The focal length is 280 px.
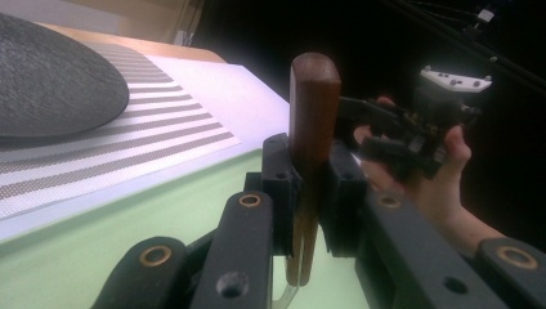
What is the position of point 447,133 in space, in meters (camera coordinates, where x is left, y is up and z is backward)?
(-0.171, 0.021, -0.272)

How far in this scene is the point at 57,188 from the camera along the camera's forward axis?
0.21 meters

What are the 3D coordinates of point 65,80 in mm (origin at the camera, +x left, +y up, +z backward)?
(221, 79, -295)

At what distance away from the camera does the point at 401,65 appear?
95.7cm

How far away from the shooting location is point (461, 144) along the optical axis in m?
0.27

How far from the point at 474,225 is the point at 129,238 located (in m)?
0.35

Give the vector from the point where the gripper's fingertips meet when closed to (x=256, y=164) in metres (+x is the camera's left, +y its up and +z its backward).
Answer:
(0.031, -0.011, -0.261)

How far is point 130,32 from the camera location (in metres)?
1.67

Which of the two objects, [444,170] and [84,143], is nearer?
[84,143]

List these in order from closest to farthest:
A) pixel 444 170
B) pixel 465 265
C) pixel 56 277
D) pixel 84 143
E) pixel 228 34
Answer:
pixel 465 265 < pixel 56 277 < pixel 84 143 < pixel 444 170 < pixel 228 34

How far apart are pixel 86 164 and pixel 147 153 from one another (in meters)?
0.06

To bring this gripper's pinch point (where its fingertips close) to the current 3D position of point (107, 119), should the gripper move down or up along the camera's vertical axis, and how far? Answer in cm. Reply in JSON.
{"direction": "up", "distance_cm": 3.6}

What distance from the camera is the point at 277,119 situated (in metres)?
0.54

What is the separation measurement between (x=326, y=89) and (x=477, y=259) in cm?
5.3

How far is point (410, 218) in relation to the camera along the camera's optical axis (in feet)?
0.22

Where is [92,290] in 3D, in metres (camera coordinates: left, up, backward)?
(0.110, -0.083, -0.169)

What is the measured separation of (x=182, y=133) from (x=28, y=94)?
0.15 meters

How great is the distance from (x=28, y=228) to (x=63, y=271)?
0.03m

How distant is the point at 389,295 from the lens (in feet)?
0.21

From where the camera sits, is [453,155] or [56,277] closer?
[56,277]

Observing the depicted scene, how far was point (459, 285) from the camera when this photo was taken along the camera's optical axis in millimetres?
49

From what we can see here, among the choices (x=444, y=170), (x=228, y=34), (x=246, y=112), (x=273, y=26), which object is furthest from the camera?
(x=228, y=34)

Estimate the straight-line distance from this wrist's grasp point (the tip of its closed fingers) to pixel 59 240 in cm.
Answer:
17.1

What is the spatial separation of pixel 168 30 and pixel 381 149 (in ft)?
6.17

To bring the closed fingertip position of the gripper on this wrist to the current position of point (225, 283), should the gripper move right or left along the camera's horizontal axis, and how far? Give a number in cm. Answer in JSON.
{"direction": "left", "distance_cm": 1.8}

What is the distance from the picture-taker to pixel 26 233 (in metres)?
0.17

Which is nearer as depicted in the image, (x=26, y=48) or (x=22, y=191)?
(x=22, y=191)
